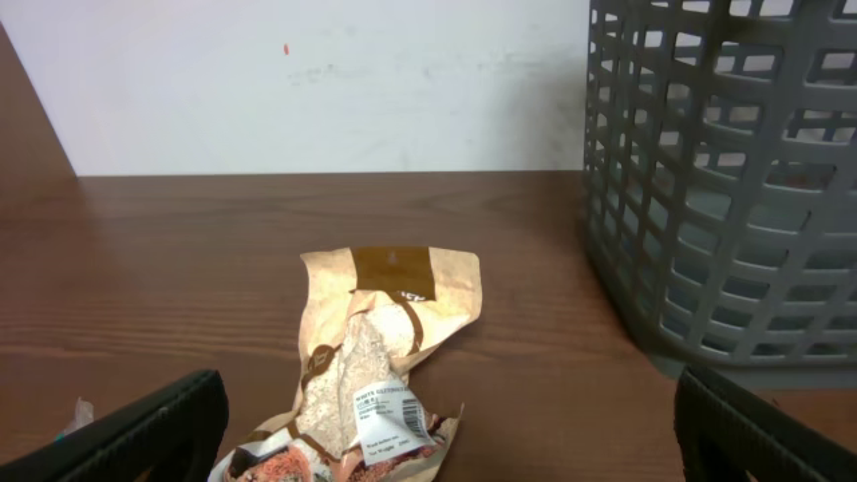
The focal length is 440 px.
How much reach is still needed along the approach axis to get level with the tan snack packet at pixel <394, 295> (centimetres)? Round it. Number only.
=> 21
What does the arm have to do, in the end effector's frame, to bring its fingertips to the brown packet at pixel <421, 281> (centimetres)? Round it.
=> left by 1, down by 10 and forward by 22
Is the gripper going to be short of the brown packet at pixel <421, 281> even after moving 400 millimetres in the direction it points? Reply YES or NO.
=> NO
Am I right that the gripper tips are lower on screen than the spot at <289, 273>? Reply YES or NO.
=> YES
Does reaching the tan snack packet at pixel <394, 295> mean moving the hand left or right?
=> left
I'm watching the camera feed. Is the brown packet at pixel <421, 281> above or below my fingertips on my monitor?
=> above
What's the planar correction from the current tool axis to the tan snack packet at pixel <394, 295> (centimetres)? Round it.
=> left by 3 and down by 11
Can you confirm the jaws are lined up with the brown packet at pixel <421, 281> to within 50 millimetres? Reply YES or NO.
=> NO
